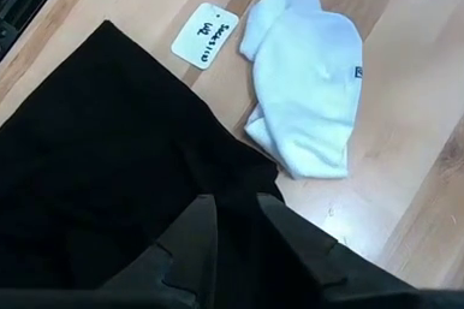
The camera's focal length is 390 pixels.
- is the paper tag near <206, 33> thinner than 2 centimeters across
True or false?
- False
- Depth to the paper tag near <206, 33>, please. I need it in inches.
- 11.6 inches
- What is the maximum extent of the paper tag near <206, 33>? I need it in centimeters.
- 5.0 centimeters
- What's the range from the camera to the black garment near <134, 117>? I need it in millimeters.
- 275 millimeters
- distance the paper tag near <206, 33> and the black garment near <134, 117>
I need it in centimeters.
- 8.6 centimeters
